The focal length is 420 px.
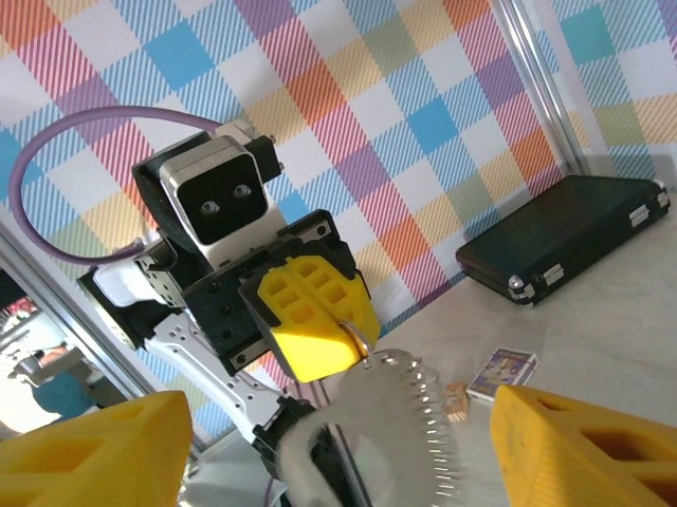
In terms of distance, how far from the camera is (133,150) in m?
0.74

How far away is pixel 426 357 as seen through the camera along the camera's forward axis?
711 mm

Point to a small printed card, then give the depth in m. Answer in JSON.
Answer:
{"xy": [502, 371], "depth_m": 0.566}

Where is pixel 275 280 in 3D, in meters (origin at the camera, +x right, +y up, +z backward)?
(-0.029, -0.013, -0.209)

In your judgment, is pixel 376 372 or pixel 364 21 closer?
pixel 376 372

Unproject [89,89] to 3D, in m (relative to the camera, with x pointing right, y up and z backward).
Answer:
(-0.418, 0.284, -0.705)

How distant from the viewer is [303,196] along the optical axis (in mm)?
813

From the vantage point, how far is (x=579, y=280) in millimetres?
662

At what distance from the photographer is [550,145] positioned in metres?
0.91

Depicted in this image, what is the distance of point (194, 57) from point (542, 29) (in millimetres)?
666

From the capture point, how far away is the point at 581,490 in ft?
0.20

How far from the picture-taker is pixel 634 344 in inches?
19.98

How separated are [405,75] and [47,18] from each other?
2.053 ft

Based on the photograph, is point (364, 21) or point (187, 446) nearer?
point (187, 446)

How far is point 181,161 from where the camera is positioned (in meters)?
0.20

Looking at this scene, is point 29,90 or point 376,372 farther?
point 29,90

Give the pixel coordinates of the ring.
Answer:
(358, 336)

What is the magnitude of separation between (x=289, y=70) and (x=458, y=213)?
0.45 meters

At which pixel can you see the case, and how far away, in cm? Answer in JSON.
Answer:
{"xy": [566, 238], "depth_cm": 65.7}

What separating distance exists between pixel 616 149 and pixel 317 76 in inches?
23.74
